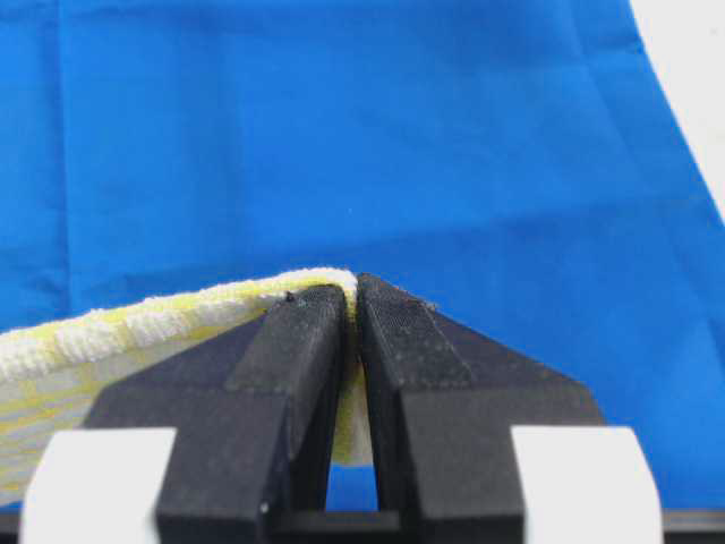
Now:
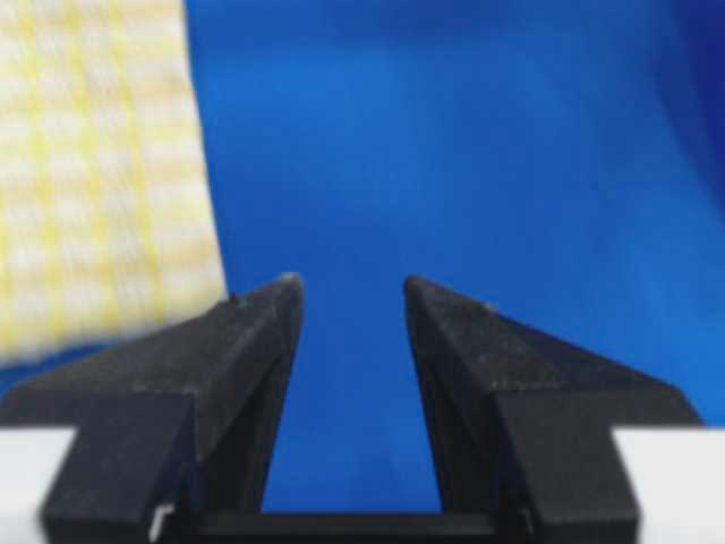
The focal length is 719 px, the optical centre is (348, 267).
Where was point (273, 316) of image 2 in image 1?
on the gripper
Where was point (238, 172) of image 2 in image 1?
out of view
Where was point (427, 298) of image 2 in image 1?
on the gripper
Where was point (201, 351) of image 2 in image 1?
on the gripper
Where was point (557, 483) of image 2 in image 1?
on the gripper
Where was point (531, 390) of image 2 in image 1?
on the gripper
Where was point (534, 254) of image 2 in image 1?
out of view
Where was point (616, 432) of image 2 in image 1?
on the gripper
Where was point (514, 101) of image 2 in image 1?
out of view
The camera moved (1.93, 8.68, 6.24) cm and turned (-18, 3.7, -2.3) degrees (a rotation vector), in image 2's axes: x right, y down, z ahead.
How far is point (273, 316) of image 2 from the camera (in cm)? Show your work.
In image 1: it moves with the camera, so can't triangulate
Depth ≈ 13.0 cm
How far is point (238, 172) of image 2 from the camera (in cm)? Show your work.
In image 1: out of view, so can't triangulate
Depth ≈ 21.9 cm
